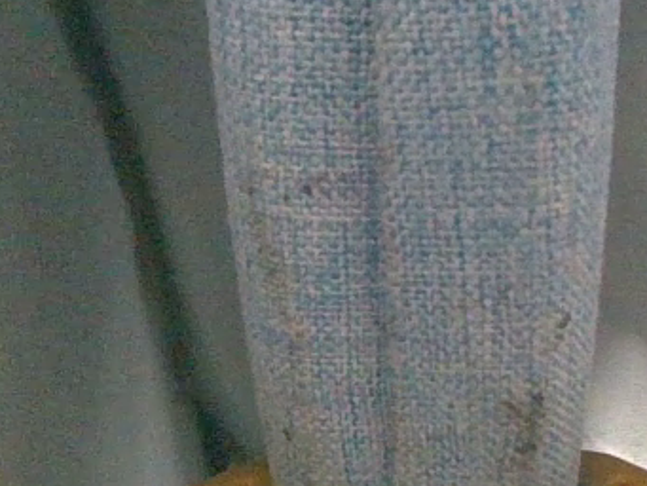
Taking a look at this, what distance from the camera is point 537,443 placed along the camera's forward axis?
67mm

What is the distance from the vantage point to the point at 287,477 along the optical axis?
7.2cm

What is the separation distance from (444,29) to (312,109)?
13 millimetres

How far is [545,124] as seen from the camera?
5.9 cm

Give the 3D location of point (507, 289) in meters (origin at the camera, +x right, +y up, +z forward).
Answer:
(0.016, -0.004, 0.063)

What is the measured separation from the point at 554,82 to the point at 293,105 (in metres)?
0.021

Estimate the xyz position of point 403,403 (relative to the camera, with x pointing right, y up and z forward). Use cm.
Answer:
(0.7, -1.4, 6.8)

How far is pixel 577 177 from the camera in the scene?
0.200ft

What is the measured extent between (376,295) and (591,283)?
19mm

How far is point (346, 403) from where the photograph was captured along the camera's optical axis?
0.225ft

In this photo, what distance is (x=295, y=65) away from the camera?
6.1cm

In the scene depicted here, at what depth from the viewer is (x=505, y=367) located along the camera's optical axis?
6.5 cm

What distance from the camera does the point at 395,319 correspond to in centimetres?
6.6

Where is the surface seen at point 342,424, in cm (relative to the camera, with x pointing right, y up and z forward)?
(0.2, -1.6, 6.9)

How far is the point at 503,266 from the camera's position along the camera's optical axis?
6.3 cm
